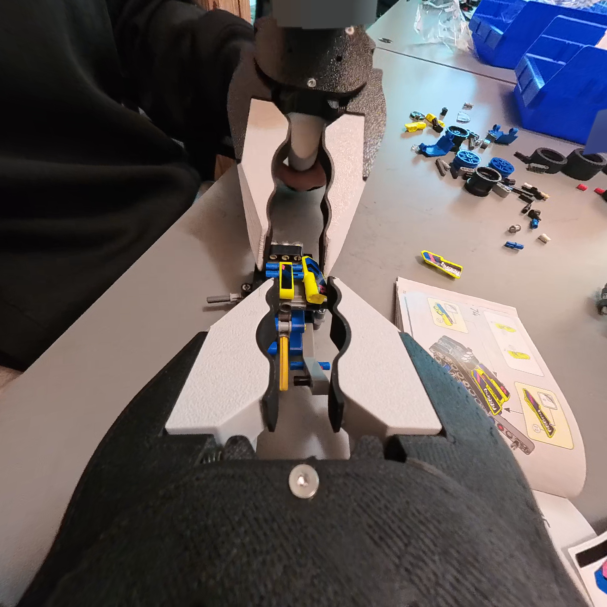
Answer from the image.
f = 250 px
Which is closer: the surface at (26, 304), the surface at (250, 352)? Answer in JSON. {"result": "surface at (250, 352)"}
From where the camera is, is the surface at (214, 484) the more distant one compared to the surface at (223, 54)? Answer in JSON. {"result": false}
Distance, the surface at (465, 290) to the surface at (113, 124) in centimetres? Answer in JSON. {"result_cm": 34}
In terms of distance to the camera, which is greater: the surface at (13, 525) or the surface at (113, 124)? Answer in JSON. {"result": "surface at (113, 124)"}
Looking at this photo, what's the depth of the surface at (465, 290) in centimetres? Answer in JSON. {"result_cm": 23}
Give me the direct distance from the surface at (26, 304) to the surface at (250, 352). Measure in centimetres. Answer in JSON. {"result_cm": 20}
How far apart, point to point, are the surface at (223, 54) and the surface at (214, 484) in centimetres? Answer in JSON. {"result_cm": 34}
